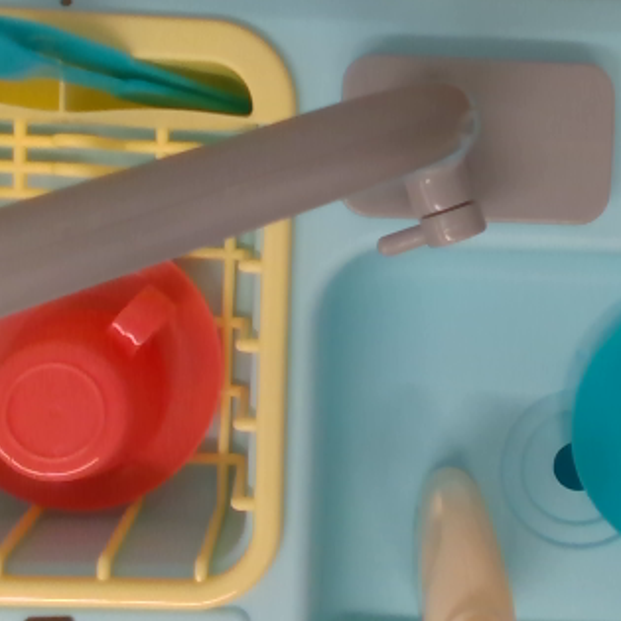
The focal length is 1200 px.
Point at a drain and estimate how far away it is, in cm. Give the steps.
Location: (551, 503)
Edges: (525, 412), (571, 544)
Apparent span = sqrt((571 - 525)^2 + (544 - 412)^2) = 140 px
True span ≈ 5.3 cm
Depth = focal length * true span / apparent span = 1200 * 5.3 / 140 = 45.4 cm
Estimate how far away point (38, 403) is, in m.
0.390
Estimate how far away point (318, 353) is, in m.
0.392
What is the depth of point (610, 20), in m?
0.386
